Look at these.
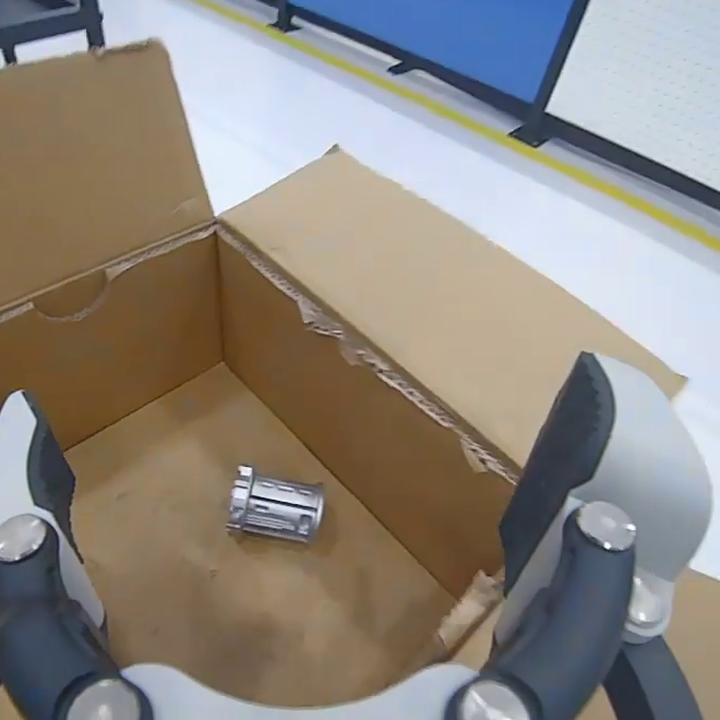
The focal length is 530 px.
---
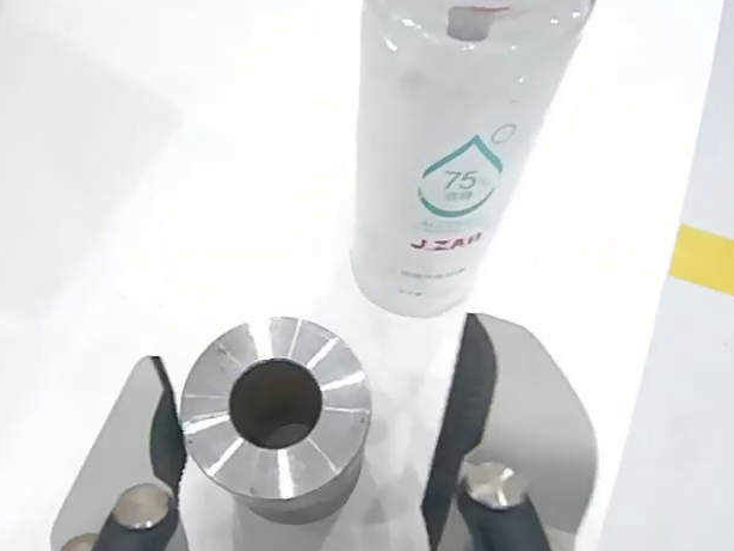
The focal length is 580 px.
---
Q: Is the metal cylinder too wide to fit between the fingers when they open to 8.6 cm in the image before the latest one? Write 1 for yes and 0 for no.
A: 0
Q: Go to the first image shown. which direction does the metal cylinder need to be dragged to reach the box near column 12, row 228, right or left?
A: left
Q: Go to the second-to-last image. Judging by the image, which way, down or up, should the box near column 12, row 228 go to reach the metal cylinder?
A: down
